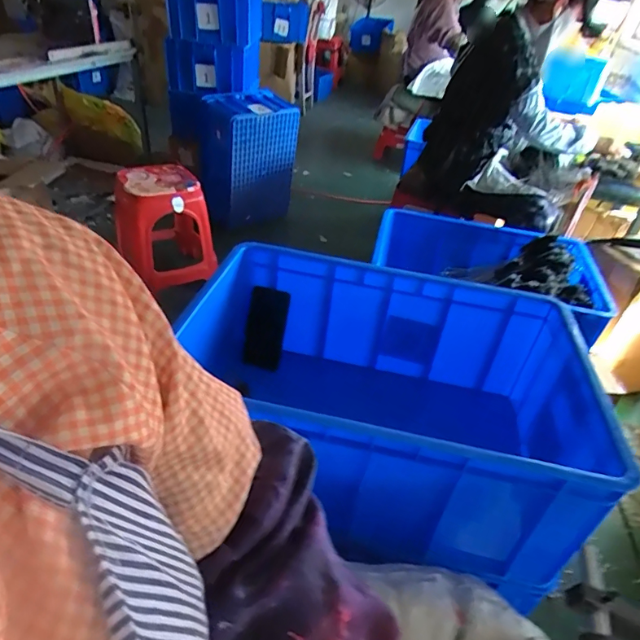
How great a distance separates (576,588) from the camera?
0.413m

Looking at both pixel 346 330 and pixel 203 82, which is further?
pixel 203 82

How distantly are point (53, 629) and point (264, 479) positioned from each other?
16.8 cm

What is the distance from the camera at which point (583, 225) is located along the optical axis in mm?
2011

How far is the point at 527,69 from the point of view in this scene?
1517 millimetres

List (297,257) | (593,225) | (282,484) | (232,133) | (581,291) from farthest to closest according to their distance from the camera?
(232,133)
(593,225)
(581,291)
(297,257)
(282,484)

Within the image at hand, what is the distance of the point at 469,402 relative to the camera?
0.979 meters

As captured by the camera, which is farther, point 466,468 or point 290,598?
point 466,468

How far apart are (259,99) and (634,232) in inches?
75.02

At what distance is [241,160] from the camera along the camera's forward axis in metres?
2.491

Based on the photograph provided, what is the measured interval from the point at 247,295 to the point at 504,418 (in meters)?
0.581

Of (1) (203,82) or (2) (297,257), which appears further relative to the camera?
(1) (203,82)

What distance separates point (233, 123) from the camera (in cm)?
236.8

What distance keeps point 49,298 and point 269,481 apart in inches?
7.45

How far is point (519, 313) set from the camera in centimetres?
88.1

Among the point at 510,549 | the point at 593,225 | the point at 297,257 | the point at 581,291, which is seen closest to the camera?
the point at 510,549

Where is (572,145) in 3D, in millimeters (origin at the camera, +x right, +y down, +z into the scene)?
(873, -605, 1636)

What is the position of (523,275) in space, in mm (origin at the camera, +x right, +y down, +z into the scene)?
(526, -115, 1222)

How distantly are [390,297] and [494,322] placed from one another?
8.05 inches

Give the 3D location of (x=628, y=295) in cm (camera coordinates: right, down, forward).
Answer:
(99.7, -8.0, 152.7)

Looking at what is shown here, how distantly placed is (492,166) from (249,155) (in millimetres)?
1337

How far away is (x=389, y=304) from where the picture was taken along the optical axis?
928 millimetres

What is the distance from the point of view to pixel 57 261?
20.1 centimetres
